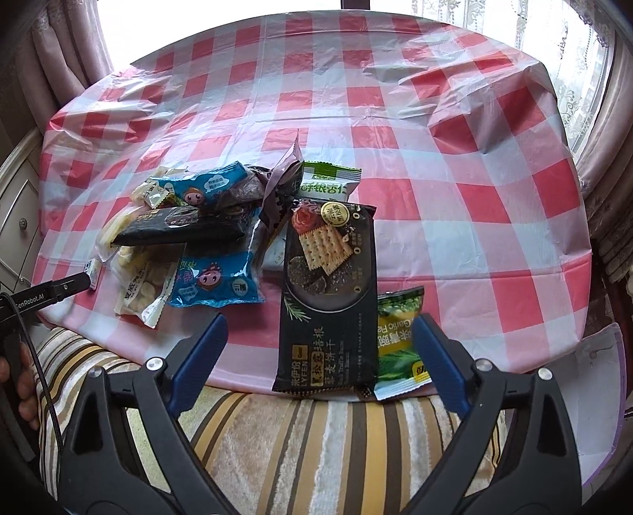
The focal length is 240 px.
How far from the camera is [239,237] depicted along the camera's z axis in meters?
0.17

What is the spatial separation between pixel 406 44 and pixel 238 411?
0.57 m

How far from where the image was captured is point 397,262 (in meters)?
0.18

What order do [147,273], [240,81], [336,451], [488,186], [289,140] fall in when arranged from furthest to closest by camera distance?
[240,81] > [289,140] > [488,186] > [147,273] > [336,451]

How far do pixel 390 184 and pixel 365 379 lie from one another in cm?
18.1

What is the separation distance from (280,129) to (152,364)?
0.31 m

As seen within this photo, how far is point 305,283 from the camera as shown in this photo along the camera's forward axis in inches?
5.48

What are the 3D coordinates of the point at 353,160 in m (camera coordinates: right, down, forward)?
(0.036, -0.094, 0.256)

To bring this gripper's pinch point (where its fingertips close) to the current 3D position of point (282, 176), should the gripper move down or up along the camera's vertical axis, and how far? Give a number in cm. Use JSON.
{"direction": "up", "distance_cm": 8.4}

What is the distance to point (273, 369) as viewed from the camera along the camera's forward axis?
14.4cm

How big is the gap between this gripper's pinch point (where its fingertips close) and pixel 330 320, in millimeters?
9

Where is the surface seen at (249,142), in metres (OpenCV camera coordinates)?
(-0.094, -0.137, 0.292)

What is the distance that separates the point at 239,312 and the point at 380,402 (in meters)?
0.12

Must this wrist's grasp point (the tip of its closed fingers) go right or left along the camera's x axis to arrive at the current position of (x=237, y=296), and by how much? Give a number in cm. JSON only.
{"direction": "left", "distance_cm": 5.8}

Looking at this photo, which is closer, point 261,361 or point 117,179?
point 261,361

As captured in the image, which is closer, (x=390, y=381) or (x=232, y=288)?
(x=390, y=381)

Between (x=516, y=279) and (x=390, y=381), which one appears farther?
(x=516, y=279)

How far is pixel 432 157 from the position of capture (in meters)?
0.26

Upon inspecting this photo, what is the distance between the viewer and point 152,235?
0.16 metres

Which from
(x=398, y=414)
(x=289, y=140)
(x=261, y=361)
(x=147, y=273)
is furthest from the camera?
(x=289, y=140)

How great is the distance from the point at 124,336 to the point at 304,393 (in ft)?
0.56

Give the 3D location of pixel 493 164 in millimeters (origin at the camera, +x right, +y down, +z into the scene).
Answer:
(212, -100, 233)

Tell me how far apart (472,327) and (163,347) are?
0.24m

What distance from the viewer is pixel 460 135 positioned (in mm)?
258

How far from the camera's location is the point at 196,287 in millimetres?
157

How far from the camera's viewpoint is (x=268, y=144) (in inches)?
11.17

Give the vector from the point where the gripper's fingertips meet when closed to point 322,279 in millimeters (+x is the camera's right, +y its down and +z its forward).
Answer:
(0, -17, 12)
